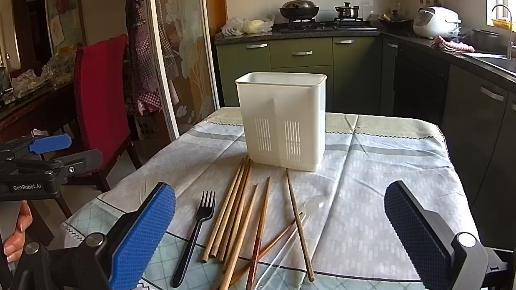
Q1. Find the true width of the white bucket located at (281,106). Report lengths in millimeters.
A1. 140 millimeters

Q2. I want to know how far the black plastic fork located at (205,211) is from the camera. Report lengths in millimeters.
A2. 354 millimeters

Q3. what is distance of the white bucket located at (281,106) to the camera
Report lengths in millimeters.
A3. 399 millimeters

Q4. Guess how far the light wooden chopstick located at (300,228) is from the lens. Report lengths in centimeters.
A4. 30.9 centimeters

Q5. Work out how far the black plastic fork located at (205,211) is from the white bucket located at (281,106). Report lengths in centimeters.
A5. 19.9 centimeters

